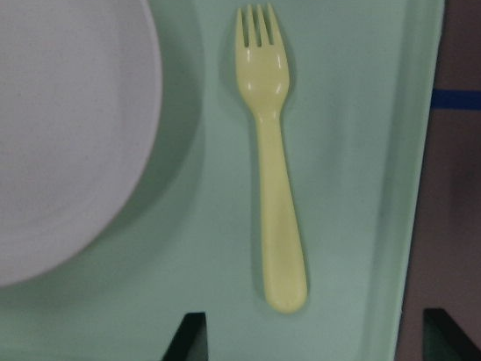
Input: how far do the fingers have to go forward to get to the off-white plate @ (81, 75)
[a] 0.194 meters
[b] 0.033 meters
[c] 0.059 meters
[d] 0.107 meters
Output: c
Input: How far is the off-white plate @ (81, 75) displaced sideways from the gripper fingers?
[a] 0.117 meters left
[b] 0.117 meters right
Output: a
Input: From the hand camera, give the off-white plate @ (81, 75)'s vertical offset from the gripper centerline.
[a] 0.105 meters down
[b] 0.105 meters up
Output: b
